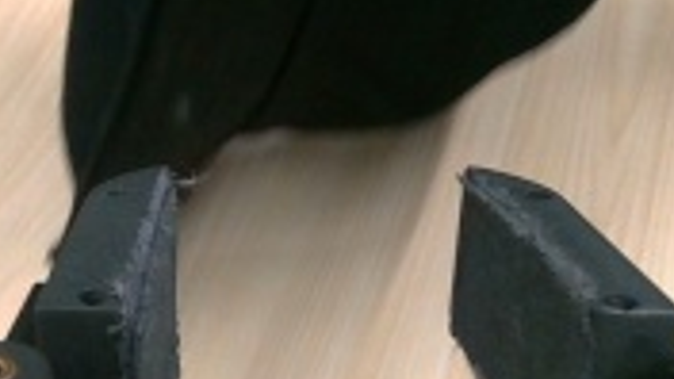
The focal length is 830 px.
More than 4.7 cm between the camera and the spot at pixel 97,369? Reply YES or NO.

YES.

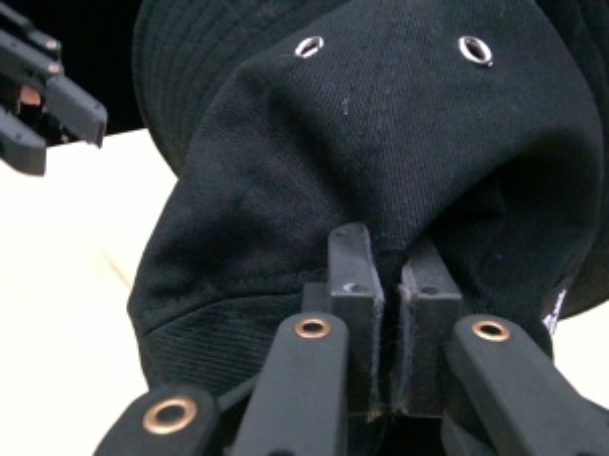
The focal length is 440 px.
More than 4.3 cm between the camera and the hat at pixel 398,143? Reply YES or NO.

YES.

